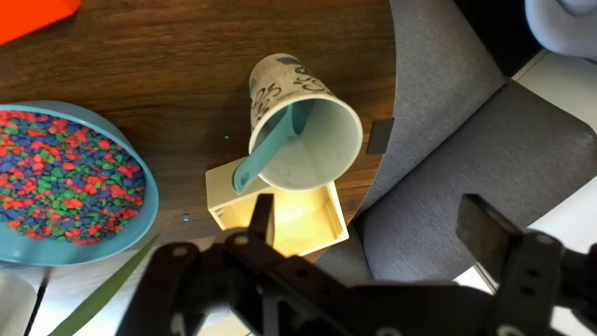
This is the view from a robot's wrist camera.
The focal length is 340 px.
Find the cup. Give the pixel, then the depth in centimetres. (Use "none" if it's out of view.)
<327, 144>, 29.8 centimeters

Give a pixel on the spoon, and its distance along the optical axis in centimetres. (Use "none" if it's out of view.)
<263, 157>, 25.4 centimeters

